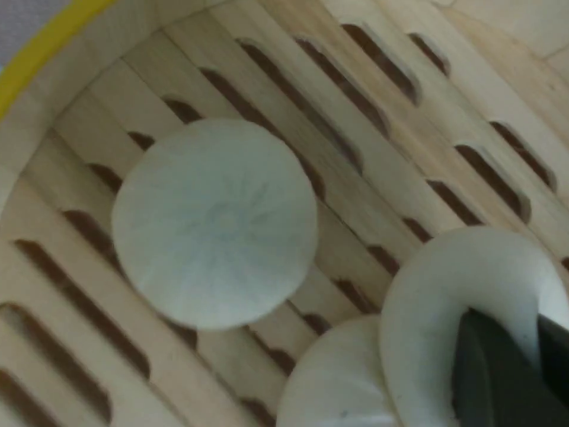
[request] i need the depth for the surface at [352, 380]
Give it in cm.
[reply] about 12.8 cm
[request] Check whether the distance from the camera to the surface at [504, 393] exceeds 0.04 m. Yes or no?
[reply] yes
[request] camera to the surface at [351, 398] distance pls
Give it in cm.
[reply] about 12.6 cm
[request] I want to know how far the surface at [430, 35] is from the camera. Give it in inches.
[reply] about 6.8 in
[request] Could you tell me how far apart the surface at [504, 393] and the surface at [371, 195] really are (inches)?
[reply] about 3.3 in
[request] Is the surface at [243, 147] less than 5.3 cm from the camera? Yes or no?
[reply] no
